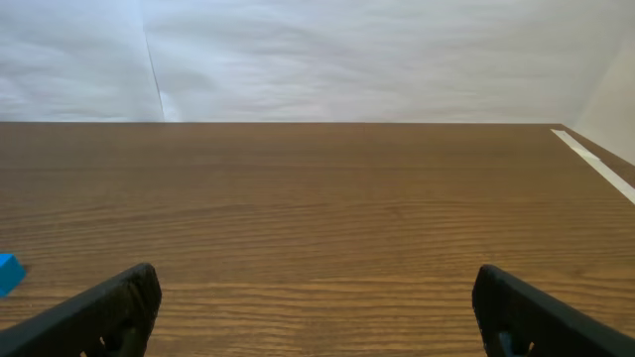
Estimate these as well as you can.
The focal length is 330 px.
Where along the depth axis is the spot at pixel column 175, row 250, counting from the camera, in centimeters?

approximately 34.3 centimeters

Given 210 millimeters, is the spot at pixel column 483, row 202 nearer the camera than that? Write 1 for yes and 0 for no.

0

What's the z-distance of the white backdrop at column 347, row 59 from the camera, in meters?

approximately 0.568 meters

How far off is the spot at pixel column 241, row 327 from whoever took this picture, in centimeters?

approximately 27.2 centimeters

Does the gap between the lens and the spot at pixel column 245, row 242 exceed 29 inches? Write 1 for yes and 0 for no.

0

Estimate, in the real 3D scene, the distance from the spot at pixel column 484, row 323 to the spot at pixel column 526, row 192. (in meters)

approximately 0.439 meters

